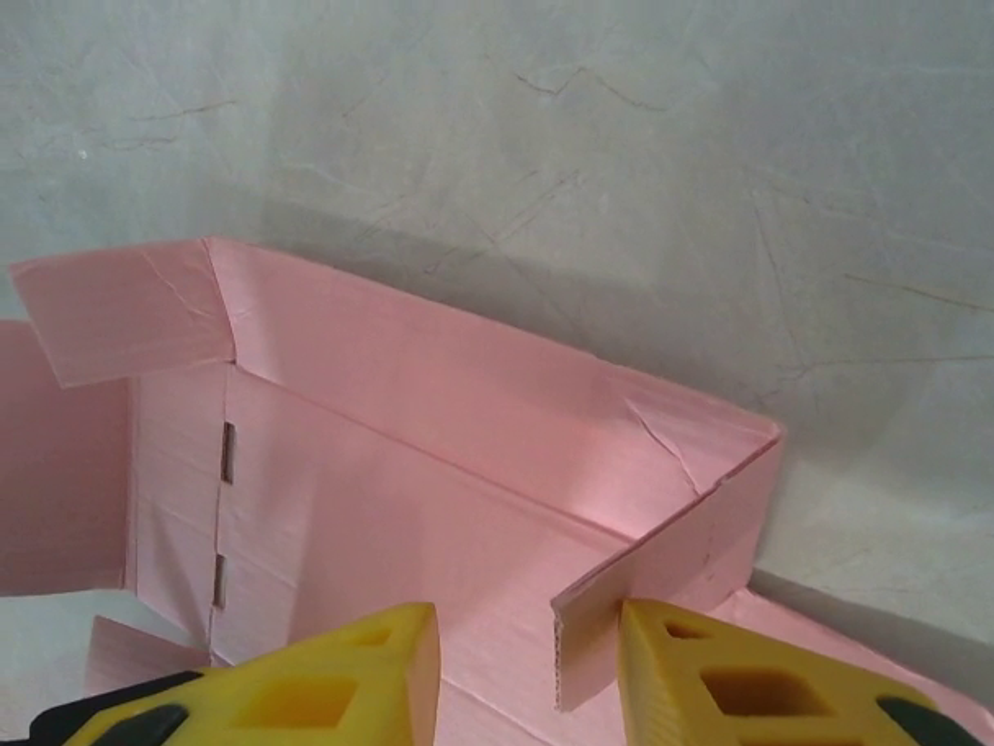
Q1. How far must I push the gripper forward so the fingertips line up with the paper box at pixel (278,445)? Measure in millimeters. Answer in a sentence.
A1. It's 87 millimetres.

Q2. The gripper must shift which way to line up with the paper box at pixel (278,445), left or right? Answer in a sentence.
A2. I'd say left.

